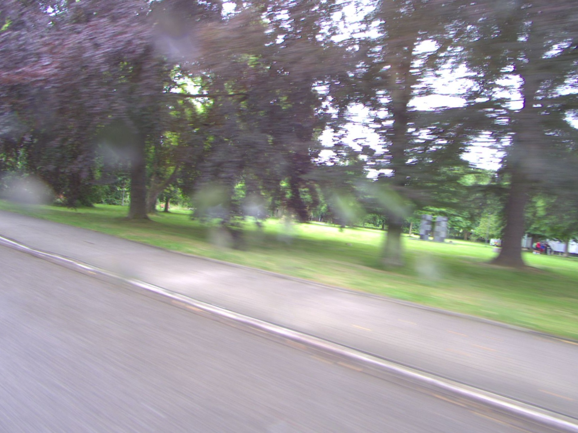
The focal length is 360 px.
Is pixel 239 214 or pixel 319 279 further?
pixel 239 214

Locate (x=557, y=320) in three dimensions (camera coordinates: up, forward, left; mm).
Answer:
(-1808, 6226, -4852)

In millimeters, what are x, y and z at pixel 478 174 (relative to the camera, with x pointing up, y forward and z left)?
(1306, 11309, -6121)

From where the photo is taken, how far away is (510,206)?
15884mm

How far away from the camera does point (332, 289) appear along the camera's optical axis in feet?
25.1

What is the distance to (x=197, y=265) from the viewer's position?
29.5ft

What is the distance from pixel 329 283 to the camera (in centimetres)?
800

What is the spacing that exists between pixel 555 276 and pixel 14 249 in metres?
18.3

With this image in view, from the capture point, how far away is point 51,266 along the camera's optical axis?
301 inches

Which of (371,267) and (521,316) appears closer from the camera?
(521,316)

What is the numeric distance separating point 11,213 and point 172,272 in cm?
1351

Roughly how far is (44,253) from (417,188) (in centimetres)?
985

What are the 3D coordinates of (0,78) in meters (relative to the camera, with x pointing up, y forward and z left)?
(3.07, 8.58, 6.66)

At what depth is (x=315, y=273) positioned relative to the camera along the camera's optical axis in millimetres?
8764

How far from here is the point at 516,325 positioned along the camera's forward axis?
19.5 feet

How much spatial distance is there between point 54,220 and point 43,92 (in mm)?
7422

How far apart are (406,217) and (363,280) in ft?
12.1

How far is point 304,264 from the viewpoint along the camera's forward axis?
33.2 ft

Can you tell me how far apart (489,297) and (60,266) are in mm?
9530

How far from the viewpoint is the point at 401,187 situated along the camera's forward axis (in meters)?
11.0

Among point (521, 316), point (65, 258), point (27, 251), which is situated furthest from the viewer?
point (27, 251)

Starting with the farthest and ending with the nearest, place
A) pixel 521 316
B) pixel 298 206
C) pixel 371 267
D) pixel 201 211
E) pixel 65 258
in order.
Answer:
pixel 298 206 > pixel 201 211 > pixel 371 267 > pixel 65 258 > pixel 521 316

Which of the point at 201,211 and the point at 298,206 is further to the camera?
the point at 298,206
